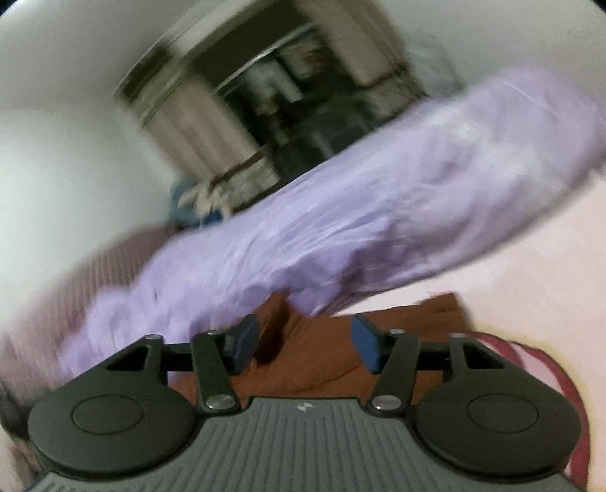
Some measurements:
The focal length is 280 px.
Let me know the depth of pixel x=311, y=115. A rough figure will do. 292 centimeters
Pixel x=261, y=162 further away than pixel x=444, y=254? Yes
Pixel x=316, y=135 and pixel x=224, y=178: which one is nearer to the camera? Pixel x=224, y=178
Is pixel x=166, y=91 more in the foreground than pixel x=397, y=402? No
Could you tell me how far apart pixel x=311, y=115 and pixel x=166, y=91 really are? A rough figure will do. 162 centimeters
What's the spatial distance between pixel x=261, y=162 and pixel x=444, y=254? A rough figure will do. 216 centimeters
